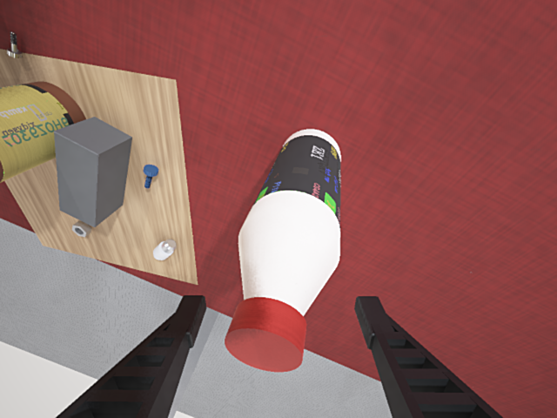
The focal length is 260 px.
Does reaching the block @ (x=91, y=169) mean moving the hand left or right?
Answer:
left
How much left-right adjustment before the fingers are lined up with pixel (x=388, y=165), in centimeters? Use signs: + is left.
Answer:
-9.5
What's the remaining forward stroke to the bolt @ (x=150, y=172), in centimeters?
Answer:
16.6
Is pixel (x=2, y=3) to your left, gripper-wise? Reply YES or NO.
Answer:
YES
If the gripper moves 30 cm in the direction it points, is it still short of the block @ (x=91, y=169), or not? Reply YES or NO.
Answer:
NO
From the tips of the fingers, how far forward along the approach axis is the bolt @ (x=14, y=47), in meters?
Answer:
0.172
